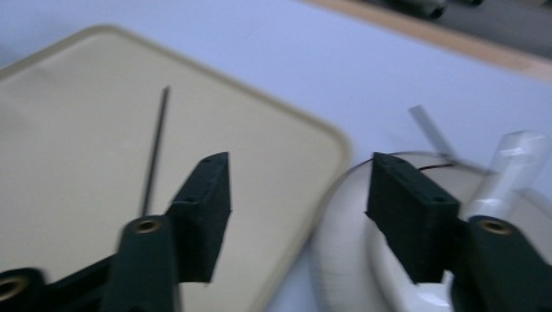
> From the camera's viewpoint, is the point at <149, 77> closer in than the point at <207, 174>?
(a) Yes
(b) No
b
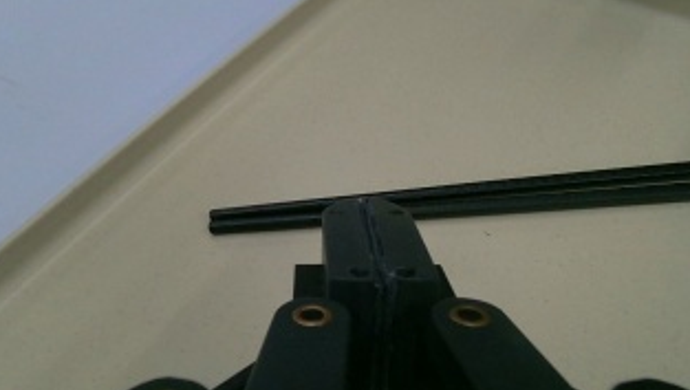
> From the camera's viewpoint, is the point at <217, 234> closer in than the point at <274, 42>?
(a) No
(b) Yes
b
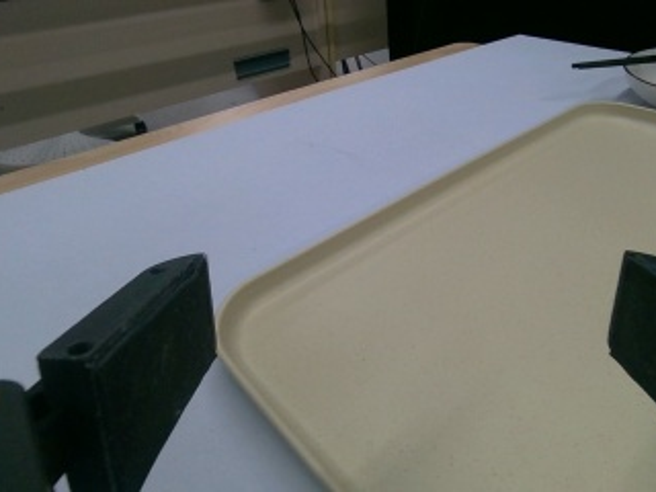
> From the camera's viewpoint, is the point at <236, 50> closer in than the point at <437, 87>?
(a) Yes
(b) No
b
